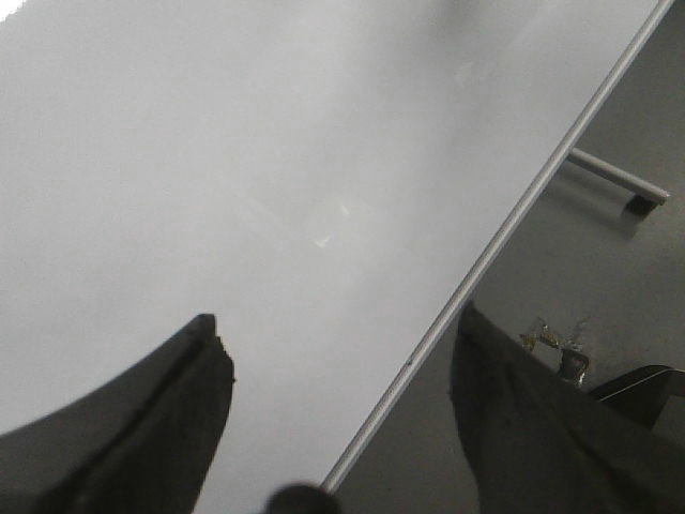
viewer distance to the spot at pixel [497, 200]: 18.6 in.
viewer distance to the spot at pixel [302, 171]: 13.5 in.
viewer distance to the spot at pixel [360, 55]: 13.7 in.
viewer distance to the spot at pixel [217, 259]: 12.7 in.
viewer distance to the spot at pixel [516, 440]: 3.4 in.
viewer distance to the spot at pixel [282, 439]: 15.2 in.
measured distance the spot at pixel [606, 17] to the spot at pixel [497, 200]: 8.2 in.
